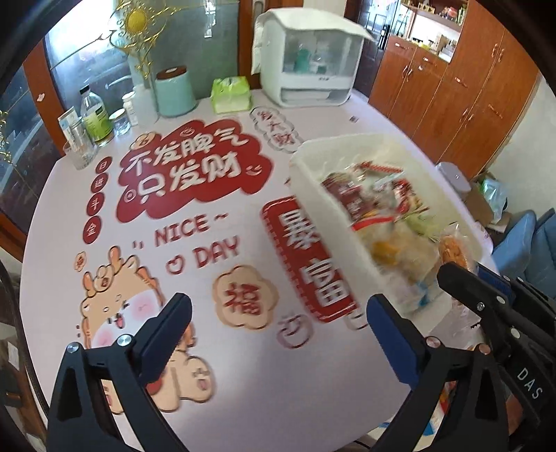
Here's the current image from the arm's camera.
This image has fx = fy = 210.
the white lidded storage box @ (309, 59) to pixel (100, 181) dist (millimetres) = 581
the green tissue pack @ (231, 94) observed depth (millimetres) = 440
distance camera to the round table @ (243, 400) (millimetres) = 201
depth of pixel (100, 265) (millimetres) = 264
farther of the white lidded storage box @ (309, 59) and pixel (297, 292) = white lidded storage box @ (309, 59)
